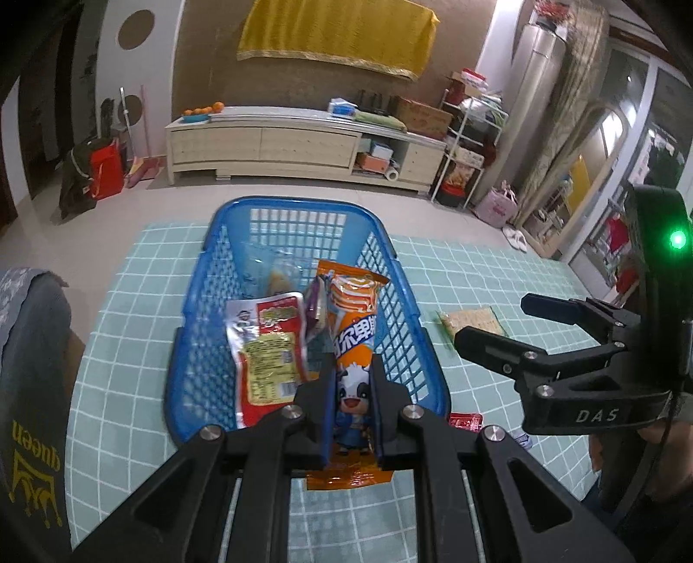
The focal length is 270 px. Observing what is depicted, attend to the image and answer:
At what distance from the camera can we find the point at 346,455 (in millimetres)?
97

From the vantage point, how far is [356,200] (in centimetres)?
147.4

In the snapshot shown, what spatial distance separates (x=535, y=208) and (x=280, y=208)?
2.32 meters

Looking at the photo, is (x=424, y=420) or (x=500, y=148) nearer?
(x=424, y=420)

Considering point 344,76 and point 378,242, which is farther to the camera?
point 344,76

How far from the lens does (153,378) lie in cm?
22.5

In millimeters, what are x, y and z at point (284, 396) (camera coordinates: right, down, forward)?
(-62, 100, 230)

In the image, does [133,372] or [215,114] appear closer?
[133,372]

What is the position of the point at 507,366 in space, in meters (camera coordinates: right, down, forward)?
(0.072, 0.035, 0.103)

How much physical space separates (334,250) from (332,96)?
63.56 inches

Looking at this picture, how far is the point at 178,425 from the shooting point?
0.359ft

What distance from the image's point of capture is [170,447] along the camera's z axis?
0.18 metres

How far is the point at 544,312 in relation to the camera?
0.17 m

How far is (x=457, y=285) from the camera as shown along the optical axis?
45.1 centimetres

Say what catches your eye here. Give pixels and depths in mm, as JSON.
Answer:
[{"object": "blue basket", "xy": [303, 208], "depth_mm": 285}, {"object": "orange cow snack packet", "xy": [353, 329], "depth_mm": 114}]

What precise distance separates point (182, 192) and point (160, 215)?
0.789 ft

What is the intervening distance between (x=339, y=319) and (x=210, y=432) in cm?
7.2

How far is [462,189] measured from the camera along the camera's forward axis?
1675 mm
